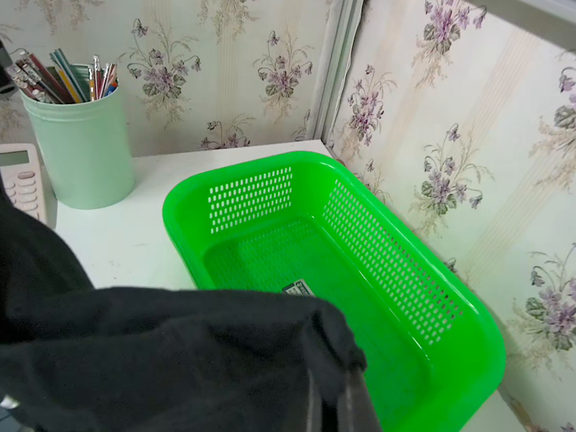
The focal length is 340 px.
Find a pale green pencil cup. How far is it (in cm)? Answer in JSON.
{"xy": [80, 133], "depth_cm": 42.1}
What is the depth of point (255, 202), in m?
0.51
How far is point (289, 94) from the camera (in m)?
0.70
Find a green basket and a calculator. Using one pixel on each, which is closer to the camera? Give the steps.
Green basket: at (273, 222), depth ~ 54.0 cm
Calculator: at (16, 156), depth ~ 48.6 cm
Depths: 48.6 < 54.0
Closer to the camera: calculator
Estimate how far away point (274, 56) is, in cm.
64.4
